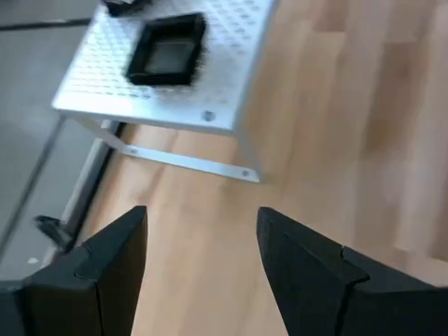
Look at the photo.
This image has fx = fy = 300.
Do you need to move left to be aligned with the square dish seen at (166, 49)?
Yep.
What's the tool-frame vertical offset between the gripper's line and the square dish seen at (166, 49)?
Up 65 mm.
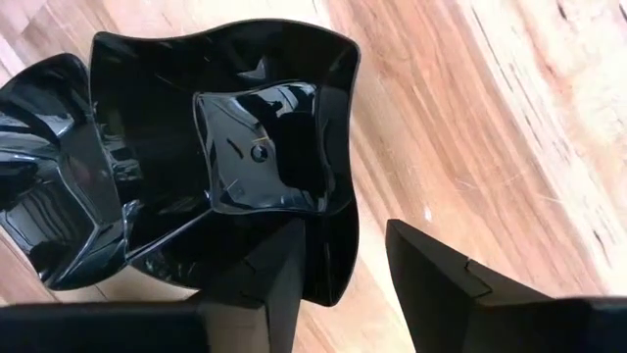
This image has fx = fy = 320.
Do you need to move left to be aligned with the rounded plate seen at (44, 186)?
Yep.
What's the tool-frame vertical offset between the gripper's line and the wavy-edged plate seen at (235, 147)?
Up 20 mm.
